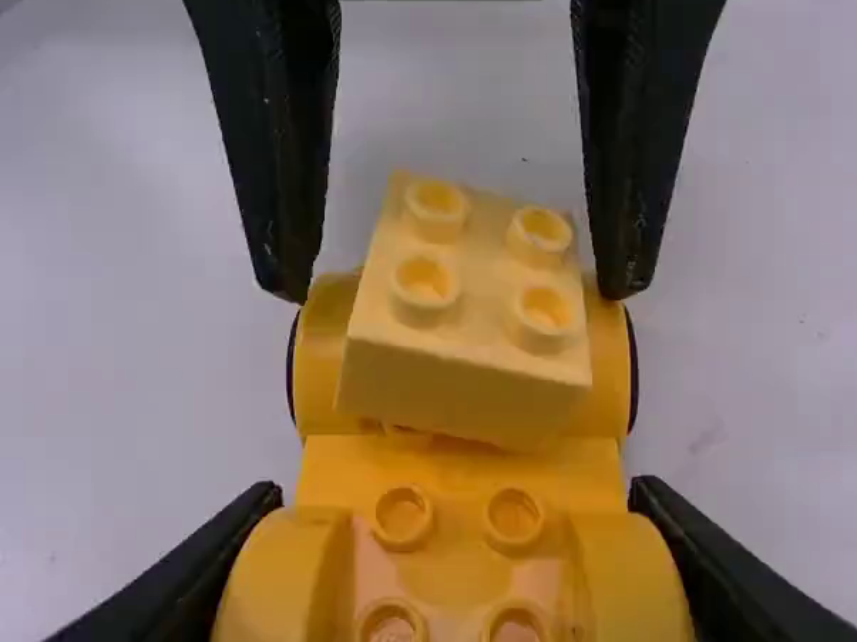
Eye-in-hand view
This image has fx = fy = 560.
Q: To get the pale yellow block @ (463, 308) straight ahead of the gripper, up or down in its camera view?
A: Up.
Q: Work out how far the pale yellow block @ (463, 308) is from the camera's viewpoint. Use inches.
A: 3.1in.
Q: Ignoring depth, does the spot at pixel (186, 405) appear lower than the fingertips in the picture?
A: No.
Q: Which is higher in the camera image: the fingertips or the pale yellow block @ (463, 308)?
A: The pale yellow block @ (463, 308).
